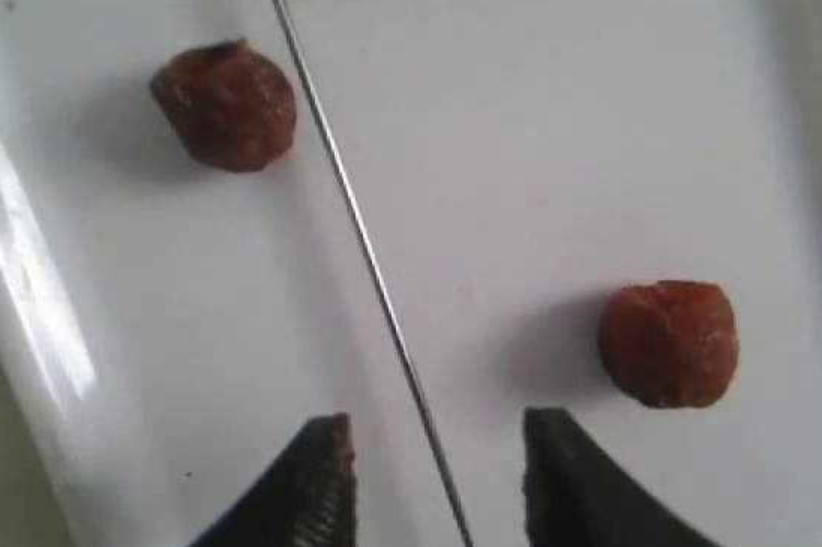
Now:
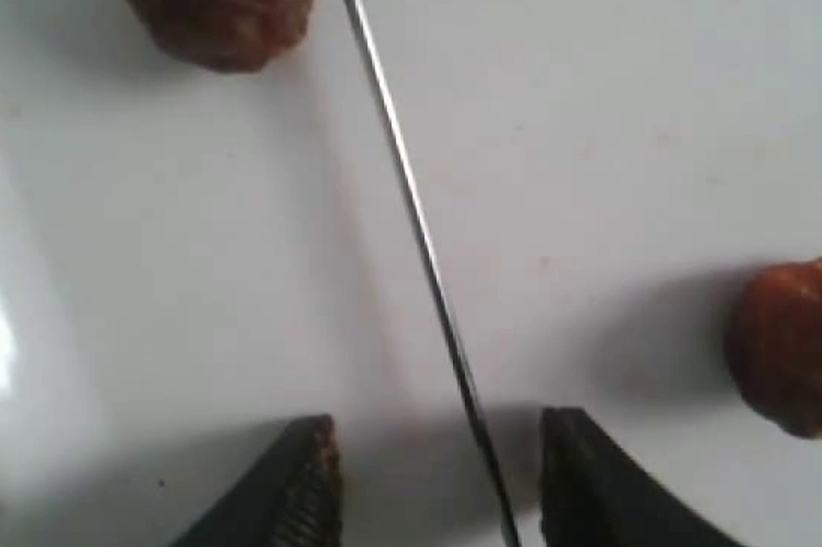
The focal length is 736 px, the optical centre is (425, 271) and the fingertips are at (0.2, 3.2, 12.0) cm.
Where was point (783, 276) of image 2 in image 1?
[633, 295]
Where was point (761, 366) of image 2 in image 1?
[618, 356]
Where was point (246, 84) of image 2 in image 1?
[253, 180]
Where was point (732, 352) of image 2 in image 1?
[603, 350]
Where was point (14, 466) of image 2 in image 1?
[82, 458]
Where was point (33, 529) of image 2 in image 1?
[95, 508]
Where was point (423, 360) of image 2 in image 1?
[380, 365]
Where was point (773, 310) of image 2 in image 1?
[624, 317]
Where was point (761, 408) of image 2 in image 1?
[624, 388]
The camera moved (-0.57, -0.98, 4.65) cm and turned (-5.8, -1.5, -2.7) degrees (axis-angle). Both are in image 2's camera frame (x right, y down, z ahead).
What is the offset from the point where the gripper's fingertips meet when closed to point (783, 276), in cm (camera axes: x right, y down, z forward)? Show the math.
Match in image 1: (633, 295)
Lens distortion: small
With the camera's turn undone = (633, 295) rotated by (5.8, 1.5, 2.7) degrees = (655, 231)
Parallax in x = 655 - 783 = -128 px
Pixels from centre = 655 - 425 = 230 px
Depth = (focal length × move right - pixels from centre × move ahead) / parallax = (736 × (-0.57) - 230 × 4.65) / (-128) = (-419.52 - 1069.5) / (-128) = -1489.02 / (-128) = 11.6 cm
Right of the camera = (x - centre x) × depth / focal length = (783 - 425) × 11.6 / 736 = 5.6 cm
Down from the camera = (y - centre y) × depth / focal length = (276 - 271) × 11.6 / 736 = 0.1 cm
Offset = (right, down, depth) - fingertips = (5.6, 0.1, 11.6) - (0.2, 3.2, 12.0) = (5.4, -3.1, -0.4) cm
Is that point where the fingertips would close? no
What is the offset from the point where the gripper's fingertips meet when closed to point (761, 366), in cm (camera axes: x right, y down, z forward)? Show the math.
Match in image 1: (618, 356)
Lens distortion: small
With the camera's turn undone = (618, 356) rotated by (5.8, 1.5, 2.7) degrees = (635, 291)
Parallax in x = 635 - 761 = -126 px
Pixels from centre = 635 - 425 = 210 px
Depth = (focal length × move right - pixels from centre × move ahead) / parallax = (736 × (-0.57) - 210 × 4.65) / (-126) = (-419.52 - 976.5) / (-126) = -1396.02 / (-126) = 11.1 cm
Right of the camera = (x - centre x) × depth / focal length = (761 - 425) × 11.1 / 736 = 5.1 cm
Down from the camera = (y - centre y) × depth / focal length = (366 - 271) × 11.1 / 736 = 1.4 cm
Offset = (right, down, depth) - fingertips = (5.1, 1.4, 11.1) - (0.2, 3.2, 12.0) = (4.9, -1.8, -0.9) cm
Is that point where the fingertips would close? no
